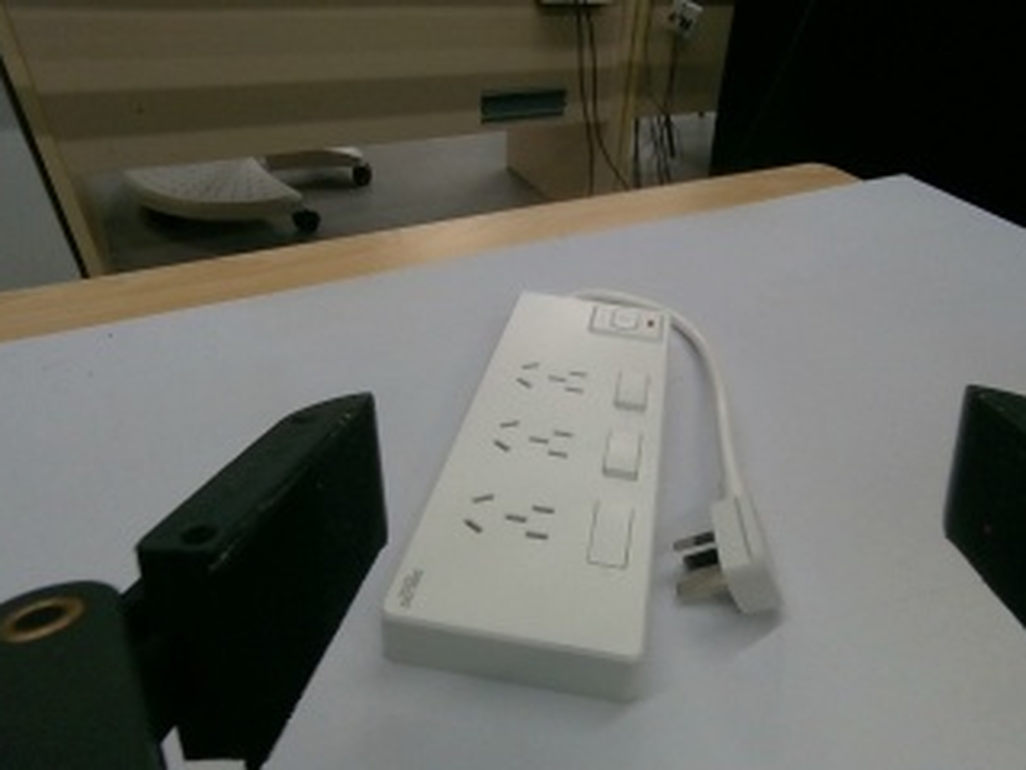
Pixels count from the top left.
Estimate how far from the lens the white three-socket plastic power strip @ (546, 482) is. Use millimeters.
275
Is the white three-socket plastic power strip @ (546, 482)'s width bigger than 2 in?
yes
